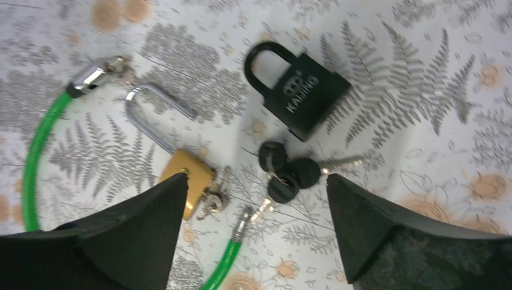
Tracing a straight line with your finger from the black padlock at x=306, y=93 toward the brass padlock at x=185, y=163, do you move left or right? left
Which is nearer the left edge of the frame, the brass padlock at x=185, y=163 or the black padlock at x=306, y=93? the brass padlock
